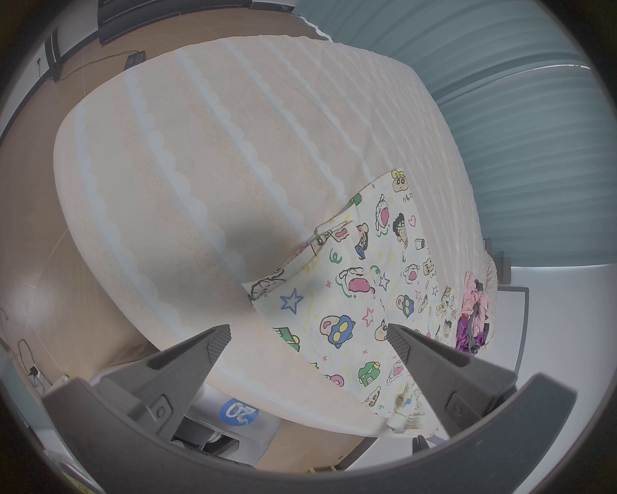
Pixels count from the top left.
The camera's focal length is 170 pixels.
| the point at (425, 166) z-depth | 376 mm |
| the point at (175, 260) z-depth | 118 mm |
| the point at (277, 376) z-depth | 154 mm |
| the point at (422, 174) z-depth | 356 mm |
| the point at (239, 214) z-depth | 151 mm |
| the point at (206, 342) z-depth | 66 mm |
